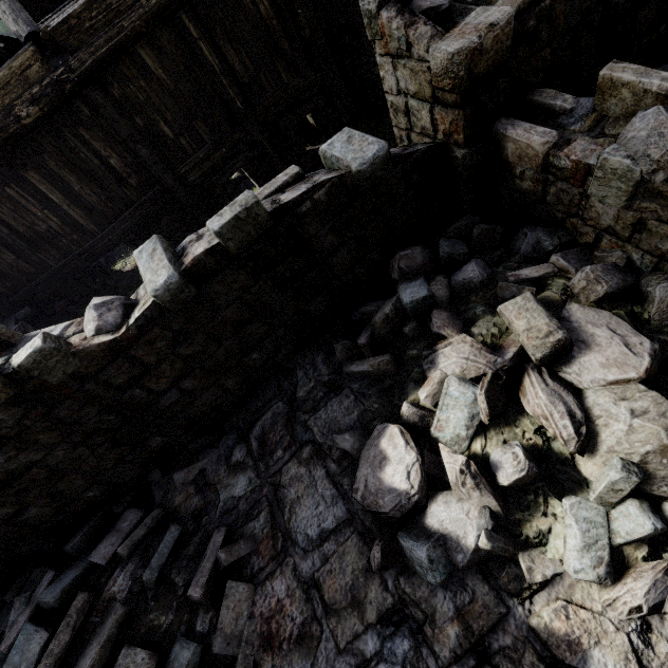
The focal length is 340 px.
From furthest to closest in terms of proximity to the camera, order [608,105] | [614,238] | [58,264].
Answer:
[58,264], [614,238], [608,105]

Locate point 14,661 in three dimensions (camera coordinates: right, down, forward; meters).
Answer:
(-3.39, 3.47, 3.56)

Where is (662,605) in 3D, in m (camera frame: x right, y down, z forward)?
(2.48, 2.05, 2.56)

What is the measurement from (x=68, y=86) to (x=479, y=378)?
8836 mm

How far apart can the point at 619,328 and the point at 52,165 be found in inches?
389

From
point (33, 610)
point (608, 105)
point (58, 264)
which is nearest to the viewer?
point (608, 105)

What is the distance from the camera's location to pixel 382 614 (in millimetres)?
3203

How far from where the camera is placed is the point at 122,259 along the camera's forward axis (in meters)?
12.4

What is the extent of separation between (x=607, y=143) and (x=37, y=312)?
10.9 meters

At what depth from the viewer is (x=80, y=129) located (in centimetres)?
693

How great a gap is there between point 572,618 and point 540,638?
30cm

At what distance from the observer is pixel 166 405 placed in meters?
4.33

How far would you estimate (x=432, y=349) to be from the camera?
369cm

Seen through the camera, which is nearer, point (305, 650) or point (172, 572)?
point (305, 650)

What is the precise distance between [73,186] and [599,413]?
987 centimetres

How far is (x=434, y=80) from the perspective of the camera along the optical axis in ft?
11.4

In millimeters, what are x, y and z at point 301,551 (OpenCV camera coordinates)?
(-358, 2425, 3761)

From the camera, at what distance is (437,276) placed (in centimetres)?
416

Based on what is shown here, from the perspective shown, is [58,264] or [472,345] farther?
[58,264]

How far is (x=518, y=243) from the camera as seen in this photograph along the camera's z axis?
4148mm

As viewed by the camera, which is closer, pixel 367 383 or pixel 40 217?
pixel 367 383

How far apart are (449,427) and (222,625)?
3.17 m

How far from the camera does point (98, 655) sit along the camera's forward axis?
11.0ft
